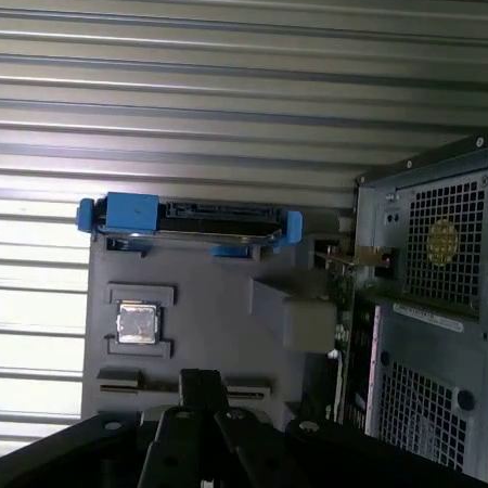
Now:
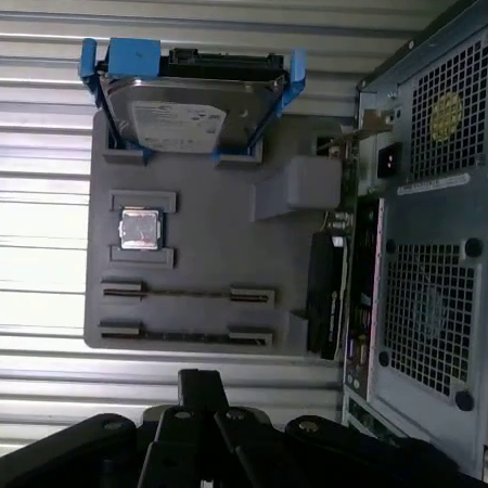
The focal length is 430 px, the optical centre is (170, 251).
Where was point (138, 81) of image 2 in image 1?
[135, 234]
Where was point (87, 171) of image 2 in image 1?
[85, 261]
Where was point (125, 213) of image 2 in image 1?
[122, 307]
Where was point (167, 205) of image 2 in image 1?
[165, 299]
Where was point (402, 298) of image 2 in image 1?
[396, 418]
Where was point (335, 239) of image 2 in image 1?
[330, 353]
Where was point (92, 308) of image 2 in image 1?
[89, 396]
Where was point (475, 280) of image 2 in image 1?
[467, 434]
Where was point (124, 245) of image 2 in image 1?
[121, 339]
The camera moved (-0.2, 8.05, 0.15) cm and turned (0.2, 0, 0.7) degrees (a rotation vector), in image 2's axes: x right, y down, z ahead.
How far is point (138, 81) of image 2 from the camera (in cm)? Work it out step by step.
Match in image 1: (135, 234)
Lens distortion: small
With the camera's turn undone = (135, 234) rotated by (-0.2, 0, -0.7) degrees = (135, 236)
Disparity in y = 236 − 81 = 155 px
Pixels from centre = 236 − 251 = -15 px
Depth = (focal length × move down − pixels from centre × move ahead) ÷ disparity = (430 × 8.05 − (-15) × 0.15) ÷ 155 = (3461.5 − (-2.25)) ÷ 155 = 3463.75 ÷ 155 = 22.3 cm
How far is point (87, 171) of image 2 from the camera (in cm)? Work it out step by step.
Match in image 1: (85, 261)
Lens distortion: small
With the camera's turn undone = (85, 261) rotated by (-0.2, 0, -0.7) degrees = (85, 264)
Disparity in y = 264 − 171 = 93 px
Pixels from centre = 264 − 251 = 13 px
Depth = (focal length × move down − pixels from centre × move ahead) ÷ disparity = (430 × 8.05 − 13 × 0.15) ÷ 93 = (3461.5 − 1.95) ÷ 93 = 3459.55 ÷ 93 = 37.2 cm
